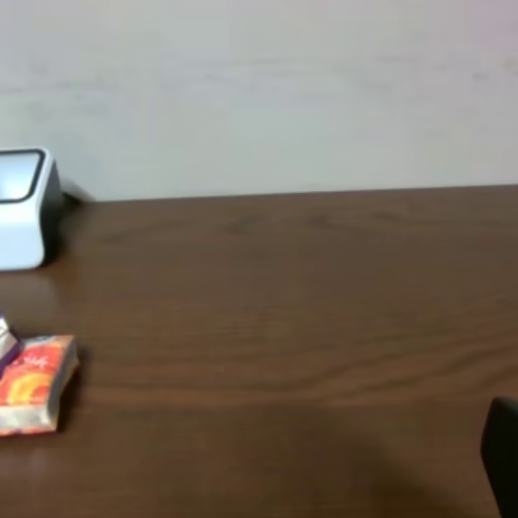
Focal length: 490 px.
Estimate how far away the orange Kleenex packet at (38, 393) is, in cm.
30.7
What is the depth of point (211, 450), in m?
0.290
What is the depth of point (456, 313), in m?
0.388
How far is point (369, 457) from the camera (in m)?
0.279
